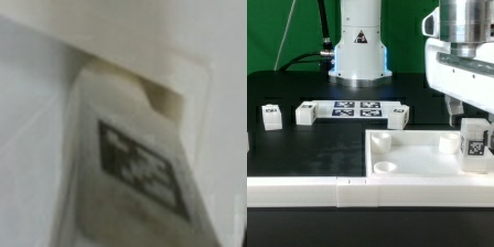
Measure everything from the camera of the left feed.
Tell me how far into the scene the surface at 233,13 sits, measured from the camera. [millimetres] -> The camera is 123 millimetres from the surface at 233,13.
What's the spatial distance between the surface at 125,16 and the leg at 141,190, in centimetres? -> Around 4.5 centimetres, point to point.
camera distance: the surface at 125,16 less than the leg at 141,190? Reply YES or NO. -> NO.
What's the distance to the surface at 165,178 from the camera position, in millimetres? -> I'd say 94 millimetres.
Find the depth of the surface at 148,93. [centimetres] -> Maybe 13.2 centimetres.
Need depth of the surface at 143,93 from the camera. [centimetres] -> About 13.1 centimetres.
